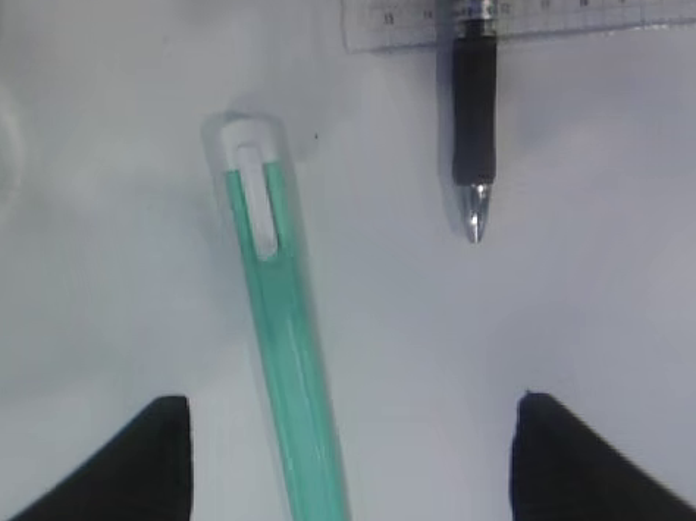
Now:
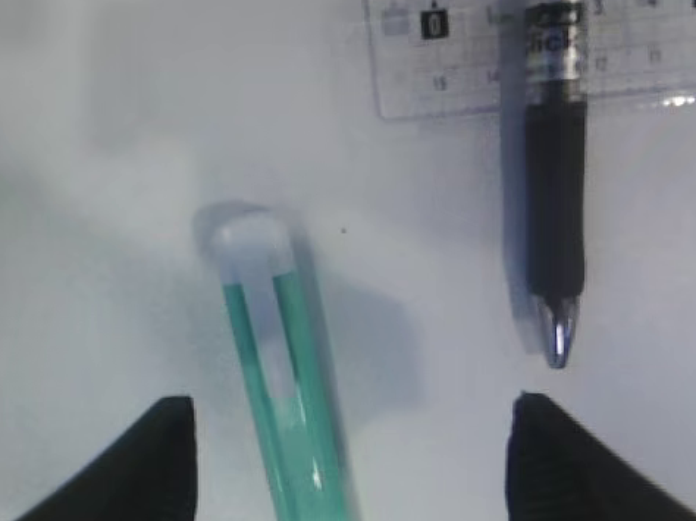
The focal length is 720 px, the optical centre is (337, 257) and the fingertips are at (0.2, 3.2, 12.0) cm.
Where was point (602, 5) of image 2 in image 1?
out of view
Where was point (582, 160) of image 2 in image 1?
[492, 80]
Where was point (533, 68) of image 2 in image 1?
[458, 10]
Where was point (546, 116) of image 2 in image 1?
[467, 46]
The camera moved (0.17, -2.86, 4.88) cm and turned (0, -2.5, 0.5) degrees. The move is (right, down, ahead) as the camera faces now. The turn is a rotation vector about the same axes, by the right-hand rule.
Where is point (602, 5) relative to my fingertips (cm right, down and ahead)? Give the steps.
In image 1: out of view, so can't triangulate
Depth ≈ 13.5 cm
Right of the camera = (x − centre x) × depth ÷ focal length = (602 − 337) × 13.5 ÷ 720 = 5.0 cm
Down from the camera = (y − centre y) × depth ÷ focal length = (5 − 257) × 13.5 ÷ 720 = -4.7 cm
From the fingertips = (right, down, depth) − fingertips = (5.0, -4.7, 13.5) − (0.2, 3.2, 12.0) = (4.8, -7.9, 1.5) cm
Is that point where the fingertips would close? no
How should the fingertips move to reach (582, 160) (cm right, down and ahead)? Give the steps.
In image 1: (492, 80)
Lens distortion: small
Corrected for the turn = (492, 80) rotated by (0, 2.5, -0.5) degrees = (524, 77)
Shift in y = 77 − 160 = -83 px
Pixels from centre = 77 − 257 = -180 px
Depth = (focal length × move down − pixels from centre × move ahead) ÷ shift = (720 × (-2.86) − (-180) × 4.88) ÷ (-83) = (-2059.2 − (-878.4)) ÷ (-83) = -1180.8 ÷ (-83) = 14.2 cm
Right of the camera = (x − centre x) × depth ÷ focal length = (582 − 337) × 14.2 ÷ 720 = 4.8 cm
Down from the camera = (y − centre y) × depth ÷ focal length = (160 − 257) × 14.2 ÷ 720 = -1.9 cm
From the fingertips = (right, down, depth) − fingertips = (4.8, -1.9, 14.2) − (0.2, 3.2, 12.0) = (4.6, -5.1, 2.2) cm
Is that point where the fingertips would close? no
